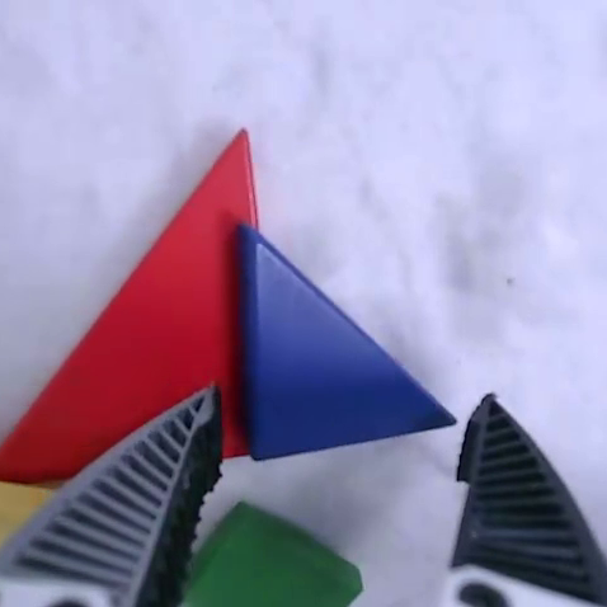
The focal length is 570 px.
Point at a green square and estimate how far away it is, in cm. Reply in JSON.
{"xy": [273, 572], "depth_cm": 13.2}
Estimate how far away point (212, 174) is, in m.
0.106
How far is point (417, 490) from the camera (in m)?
0.135
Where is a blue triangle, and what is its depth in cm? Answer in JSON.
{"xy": [316, 363], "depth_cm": 11.6}
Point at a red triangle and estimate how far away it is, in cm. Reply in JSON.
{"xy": [150, 343], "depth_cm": 11.7}
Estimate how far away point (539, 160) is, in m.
0.110
